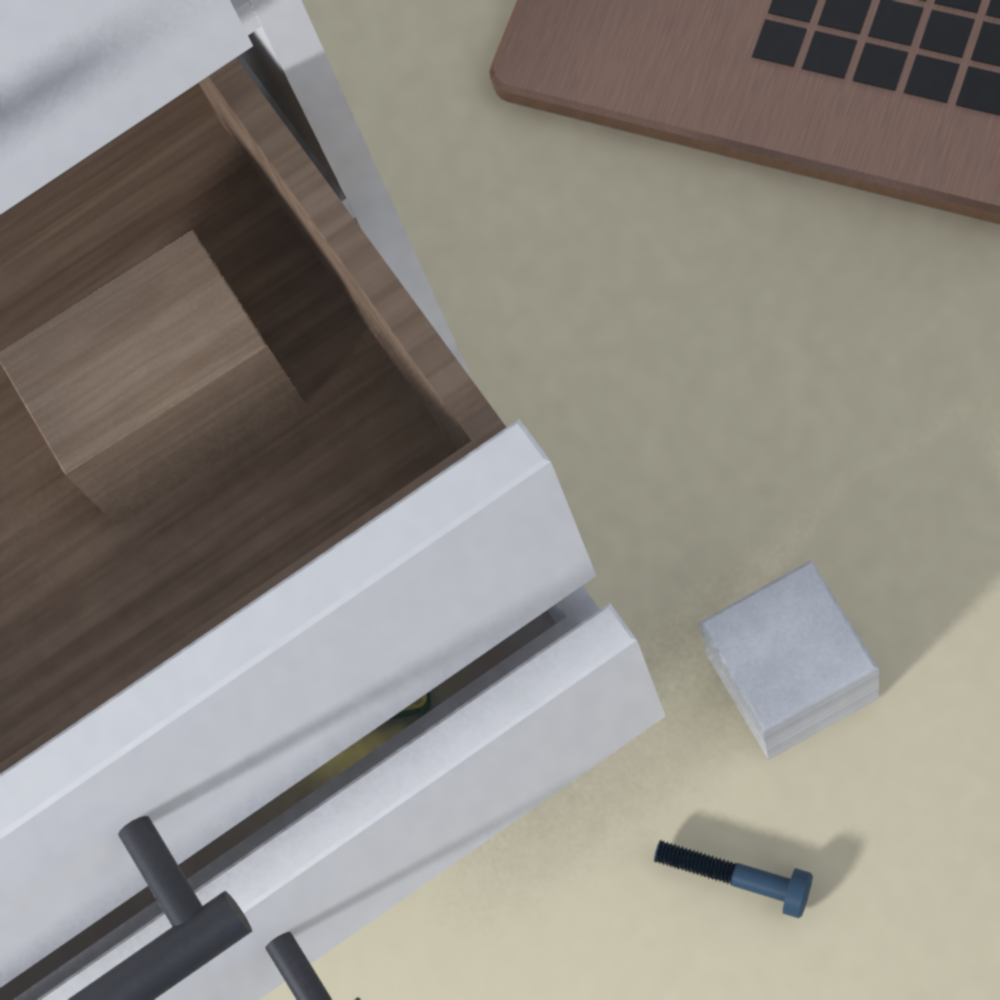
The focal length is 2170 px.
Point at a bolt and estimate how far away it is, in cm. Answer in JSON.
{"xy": [741, 876], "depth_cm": 69.7}
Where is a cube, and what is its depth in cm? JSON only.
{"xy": [790, 659], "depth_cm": 68.6}
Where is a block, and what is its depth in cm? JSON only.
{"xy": [149, 379], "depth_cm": 52.2}
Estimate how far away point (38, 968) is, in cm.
62.0
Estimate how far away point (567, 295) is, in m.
0.786
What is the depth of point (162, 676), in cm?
45.1
